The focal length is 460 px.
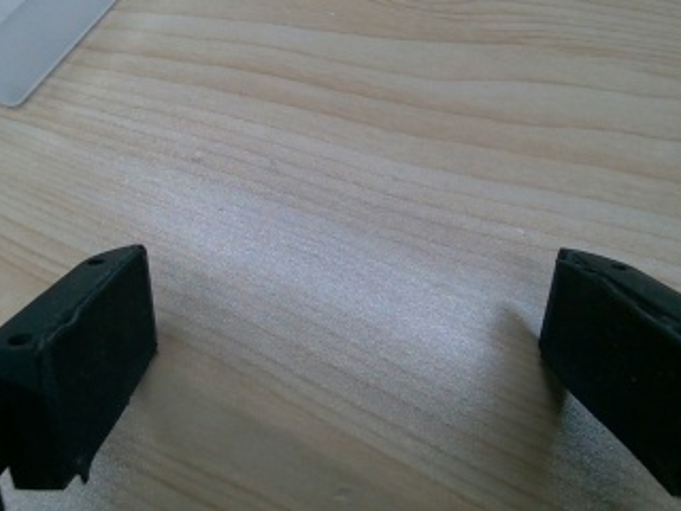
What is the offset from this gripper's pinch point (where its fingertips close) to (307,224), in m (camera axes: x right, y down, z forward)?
(-0.009, -0.014, 0.001)

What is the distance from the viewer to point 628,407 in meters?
0.074

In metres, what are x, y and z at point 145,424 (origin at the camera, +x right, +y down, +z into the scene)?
(-0.040, 0.034, 0.091)

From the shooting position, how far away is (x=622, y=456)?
9.5cm

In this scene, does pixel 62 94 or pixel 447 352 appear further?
pixel 62 94

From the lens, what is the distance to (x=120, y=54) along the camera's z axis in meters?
0.136

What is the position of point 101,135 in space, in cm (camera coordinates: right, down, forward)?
(-6.6, -3.3, 12.2)

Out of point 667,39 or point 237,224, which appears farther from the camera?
point 667,39

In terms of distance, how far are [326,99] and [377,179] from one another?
3.1 centimetres

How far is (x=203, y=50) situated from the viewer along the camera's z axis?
0.139m

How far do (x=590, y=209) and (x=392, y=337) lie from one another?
2.45 inches

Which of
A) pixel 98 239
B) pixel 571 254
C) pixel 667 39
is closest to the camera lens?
pixel 571 254

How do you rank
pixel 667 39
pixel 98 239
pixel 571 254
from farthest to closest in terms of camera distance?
pixel 667 39 > pixel 98 239 > pixel 571 254

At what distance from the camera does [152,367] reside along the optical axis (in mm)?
96

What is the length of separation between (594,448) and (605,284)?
0.129 feet

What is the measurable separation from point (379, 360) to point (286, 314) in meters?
0.023

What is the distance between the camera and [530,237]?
0.116 m

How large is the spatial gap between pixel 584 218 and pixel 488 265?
2.9 cm

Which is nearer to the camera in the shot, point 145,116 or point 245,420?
point 245,420

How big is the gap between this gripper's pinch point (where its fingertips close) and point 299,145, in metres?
0.040

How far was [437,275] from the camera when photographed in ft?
0.361

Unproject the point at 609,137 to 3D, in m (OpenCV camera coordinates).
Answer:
(0.074, -0.033, 0.132)

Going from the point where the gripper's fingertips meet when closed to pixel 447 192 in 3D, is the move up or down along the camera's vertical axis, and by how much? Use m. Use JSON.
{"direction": "up", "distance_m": 0.023}

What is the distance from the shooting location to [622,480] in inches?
3.67

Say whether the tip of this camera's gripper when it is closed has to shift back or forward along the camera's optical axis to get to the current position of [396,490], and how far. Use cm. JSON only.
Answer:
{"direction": "back", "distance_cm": 2.3}

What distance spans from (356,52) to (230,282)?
0.083m

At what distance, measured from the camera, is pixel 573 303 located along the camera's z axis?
0.084 m
